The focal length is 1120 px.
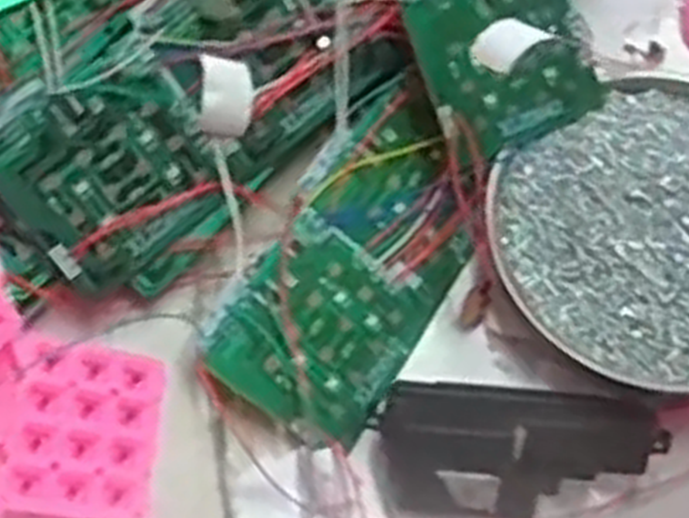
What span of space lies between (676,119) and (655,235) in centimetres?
5.0

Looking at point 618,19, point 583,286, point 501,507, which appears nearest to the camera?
point 501,507

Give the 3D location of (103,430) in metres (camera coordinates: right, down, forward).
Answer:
(-0.083, 0.059, 0.394)

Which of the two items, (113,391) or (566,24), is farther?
(566,24)

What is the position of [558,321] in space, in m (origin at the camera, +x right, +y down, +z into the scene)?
(0.082, 0.024, 0.427)

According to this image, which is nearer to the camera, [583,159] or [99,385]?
[99,385]

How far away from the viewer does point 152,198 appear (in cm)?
40.9

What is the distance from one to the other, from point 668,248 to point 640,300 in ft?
0.082

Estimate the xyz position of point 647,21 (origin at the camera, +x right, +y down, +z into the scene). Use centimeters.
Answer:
(13.6, -10.6, 49.6)

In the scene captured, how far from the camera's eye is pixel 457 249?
1.467 feet

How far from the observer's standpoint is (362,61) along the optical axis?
0.436m

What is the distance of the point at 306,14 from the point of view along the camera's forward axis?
0.421 metres

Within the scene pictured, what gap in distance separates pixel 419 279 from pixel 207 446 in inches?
4.08

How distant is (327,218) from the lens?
0.428m

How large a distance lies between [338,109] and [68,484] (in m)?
0.167

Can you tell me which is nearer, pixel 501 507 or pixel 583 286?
pixel 501 507

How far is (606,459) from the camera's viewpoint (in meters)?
0.399

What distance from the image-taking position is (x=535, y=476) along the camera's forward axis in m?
0.395

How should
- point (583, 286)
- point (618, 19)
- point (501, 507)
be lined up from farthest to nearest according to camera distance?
point (618, 19)
point (583, 286)
point (501, 507)

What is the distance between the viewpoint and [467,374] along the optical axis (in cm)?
43.1

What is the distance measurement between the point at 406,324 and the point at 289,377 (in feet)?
0.173

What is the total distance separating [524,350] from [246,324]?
10.8 centimetres

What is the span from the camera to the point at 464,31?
0.427 metres
